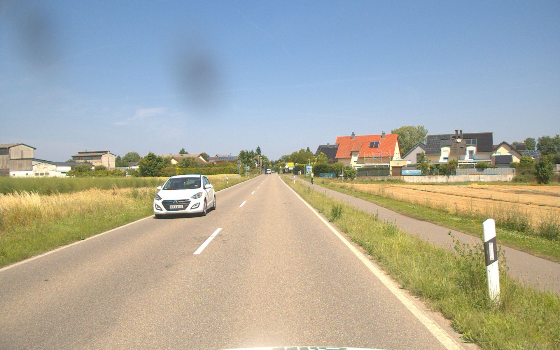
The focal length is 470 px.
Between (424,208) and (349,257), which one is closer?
(349,257)

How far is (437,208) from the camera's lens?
74.5 ft

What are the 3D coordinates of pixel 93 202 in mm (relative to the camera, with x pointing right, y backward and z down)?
(-7545, -18598, 1129)

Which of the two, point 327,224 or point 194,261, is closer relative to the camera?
point 194,261

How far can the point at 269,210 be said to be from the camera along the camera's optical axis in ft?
60.9

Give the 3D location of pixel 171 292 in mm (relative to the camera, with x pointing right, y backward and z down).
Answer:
(-1444, -6018, 1459)

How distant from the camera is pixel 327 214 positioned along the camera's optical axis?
16.3 meters

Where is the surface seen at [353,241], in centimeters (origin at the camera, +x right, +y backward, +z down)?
(152, -1036, 146)

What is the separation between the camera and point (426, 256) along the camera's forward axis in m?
7.94

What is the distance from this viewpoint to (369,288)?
6275 mm

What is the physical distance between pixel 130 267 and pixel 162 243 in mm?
2688

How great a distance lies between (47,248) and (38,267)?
6.21 feet

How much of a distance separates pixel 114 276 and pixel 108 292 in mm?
914

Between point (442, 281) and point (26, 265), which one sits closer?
point (442, 281)

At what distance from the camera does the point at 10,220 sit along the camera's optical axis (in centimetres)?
1224

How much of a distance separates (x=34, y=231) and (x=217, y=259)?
6.43m

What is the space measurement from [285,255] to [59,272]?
3.74 m

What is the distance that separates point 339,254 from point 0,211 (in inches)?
347

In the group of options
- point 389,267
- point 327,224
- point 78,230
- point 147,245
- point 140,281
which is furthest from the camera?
point 327,224

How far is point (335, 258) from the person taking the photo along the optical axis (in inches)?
328

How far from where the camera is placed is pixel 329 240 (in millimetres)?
10597

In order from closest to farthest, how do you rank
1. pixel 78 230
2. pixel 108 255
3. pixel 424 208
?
pixel 108 255 → pixel 78 230 → pixel 424 208

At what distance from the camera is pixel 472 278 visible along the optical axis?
221 inches
